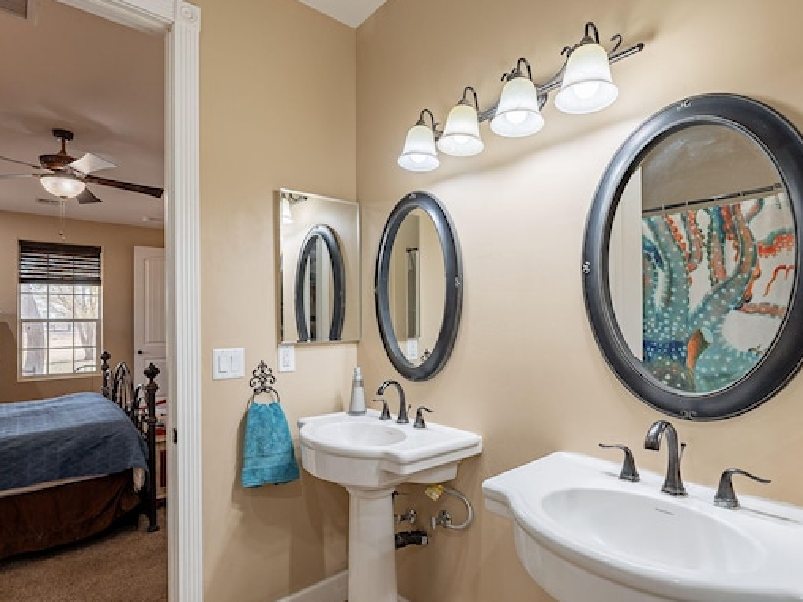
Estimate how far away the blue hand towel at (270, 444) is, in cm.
186.5
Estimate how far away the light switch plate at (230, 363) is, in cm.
184.6
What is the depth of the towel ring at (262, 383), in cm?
194.4
